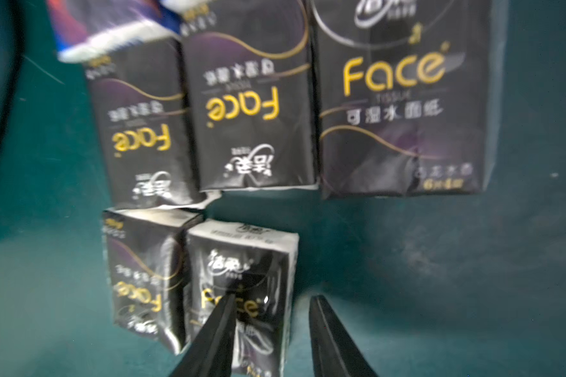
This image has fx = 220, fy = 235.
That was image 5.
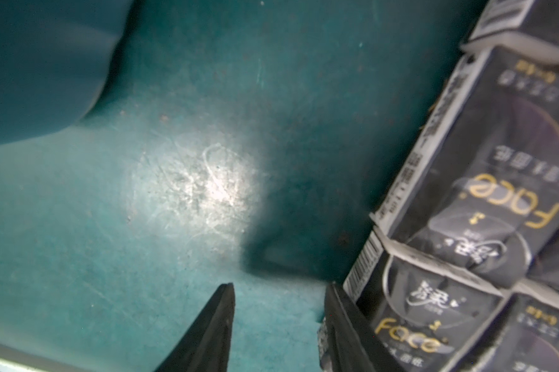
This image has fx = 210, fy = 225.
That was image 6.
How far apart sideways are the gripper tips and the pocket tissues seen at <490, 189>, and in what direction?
Right: 0.068 metres
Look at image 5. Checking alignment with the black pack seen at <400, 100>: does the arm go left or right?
Right
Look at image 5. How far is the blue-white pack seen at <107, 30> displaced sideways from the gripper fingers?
Left: 0.059 metres
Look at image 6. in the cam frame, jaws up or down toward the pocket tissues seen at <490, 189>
Up
